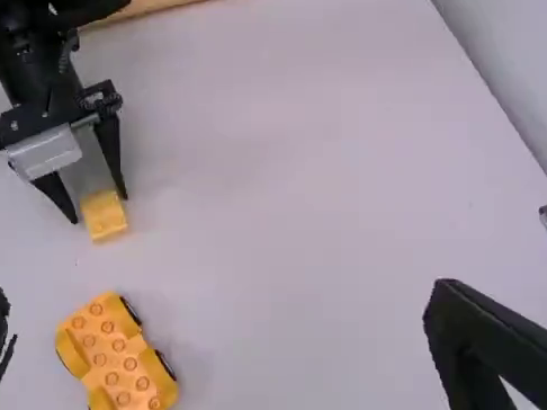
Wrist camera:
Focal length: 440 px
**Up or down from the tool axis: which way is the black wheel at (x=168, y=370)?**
down

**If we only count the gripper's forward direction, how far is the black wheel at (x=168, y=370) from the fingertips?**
14.5 centimeters

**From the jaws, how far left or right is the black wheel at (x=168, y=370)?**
3.6 centimeters left

